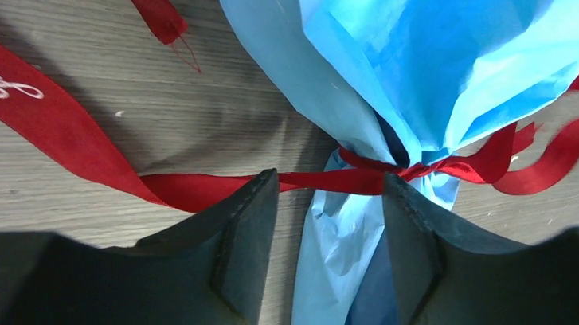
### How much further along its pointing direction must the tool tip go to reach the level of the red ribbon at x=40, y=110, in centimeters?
0.5 cm

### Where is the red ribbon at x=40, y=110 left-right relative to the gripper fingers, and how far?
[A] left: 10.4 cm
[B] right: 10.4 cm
A

